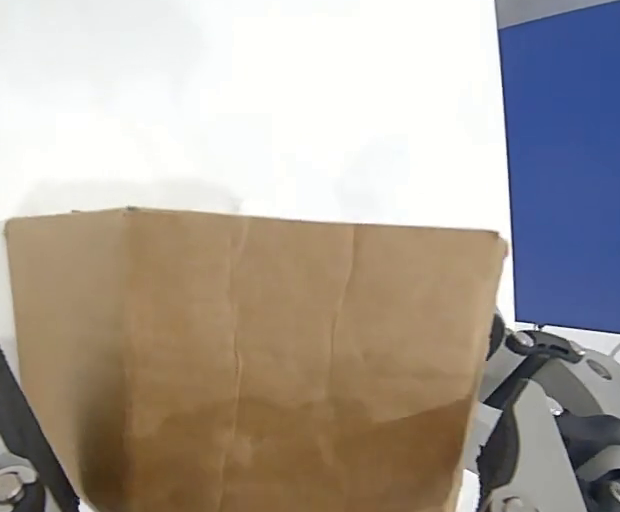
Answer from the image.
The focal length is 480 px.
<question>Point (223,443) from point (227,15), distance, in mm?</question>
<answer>roughly 186 millimeters</answer>
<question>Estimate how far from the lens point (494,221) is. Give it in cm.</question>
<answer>It's about 43.5 centimeters away.</answer>
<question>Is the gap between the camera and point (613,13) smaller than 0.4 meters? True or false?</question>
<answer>false</answer>
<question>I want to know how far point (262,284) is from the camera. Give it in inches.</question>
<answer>Roughly 3.8 inches from the viewpoint.</answer>
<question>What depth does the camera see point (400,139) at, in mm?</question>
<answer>It's 323 millimeters away.</answer>
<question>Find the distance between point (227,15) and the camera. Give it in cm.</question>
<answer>About 22.0 centimeters.</answer>
